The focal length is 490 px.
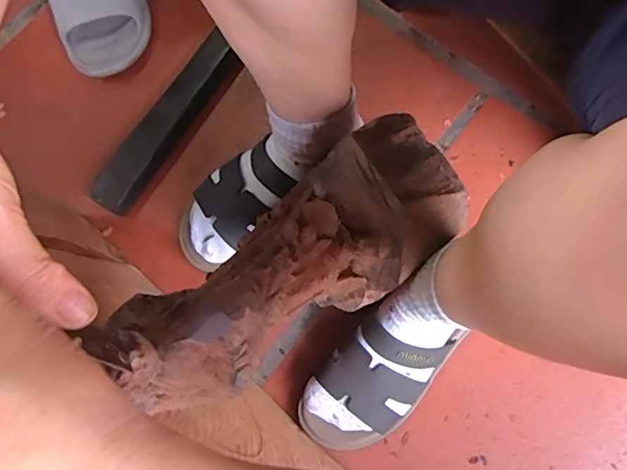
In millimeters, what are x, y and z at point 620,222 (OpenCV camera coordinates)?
(88, -4, 135)

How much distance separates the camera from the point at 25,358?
0.124 meters

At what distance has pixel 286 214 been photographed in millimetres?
386

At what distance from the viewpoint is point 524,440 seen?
485 mm

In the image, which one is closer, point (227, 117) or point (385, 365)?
point (385, 365)

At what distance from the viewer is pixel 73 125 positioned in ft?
1.940

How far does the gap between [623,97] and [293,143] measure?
12.62 inches

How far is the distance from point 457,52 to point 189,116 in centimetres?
32.7

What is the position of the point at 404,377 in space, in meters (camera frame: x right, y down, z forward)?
(0.087, 0.136, 0.464)

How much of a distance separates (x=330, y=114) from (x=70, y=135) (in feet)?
1.096

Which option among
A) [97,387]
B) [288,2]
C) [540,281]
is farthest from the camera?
[288,2]

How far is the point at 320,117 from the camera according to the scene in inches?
16.66

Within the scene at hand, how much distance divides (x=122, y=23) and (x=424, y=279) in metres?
0.477

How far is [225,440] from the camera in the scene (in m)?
0.358

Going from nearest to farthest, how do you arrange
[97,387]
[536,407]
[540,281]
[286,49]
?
1. [97,387]
2. [540,281]
3. [286,49]
4. [536,407]

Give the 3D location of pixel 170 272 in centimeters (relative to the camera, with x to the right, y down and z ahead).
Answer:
(-15.8, 4.2, 56.2)

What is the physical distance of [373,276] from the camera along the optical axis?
41.6 centimetres

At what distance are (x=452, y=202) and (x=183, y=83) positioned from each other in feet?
1.124

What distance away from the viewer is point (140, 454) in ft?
0.384

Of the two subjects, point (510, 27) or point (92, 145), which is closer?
point (510, 27)

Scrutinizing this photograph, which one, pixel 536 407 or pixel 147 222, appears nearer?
pixel 536 407

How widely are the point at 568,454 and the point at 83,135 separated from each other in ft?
2.074

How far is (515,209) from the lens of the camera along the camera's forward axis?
0.666ft
